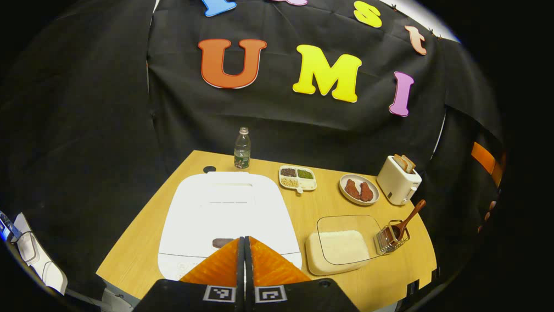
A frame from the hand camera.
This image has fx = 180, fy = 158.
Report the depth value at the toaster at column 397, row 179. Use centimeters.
58.2
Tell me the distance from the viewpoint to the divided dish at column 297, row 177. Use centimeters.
68.3
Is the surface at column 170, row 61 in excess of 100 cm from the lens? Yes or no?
No.
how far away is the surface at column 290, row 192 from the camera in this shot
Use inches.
24.1
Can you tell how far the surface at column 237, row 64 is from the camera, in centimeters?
68.7
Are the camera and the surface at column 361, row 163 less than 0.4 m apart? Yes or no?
No.
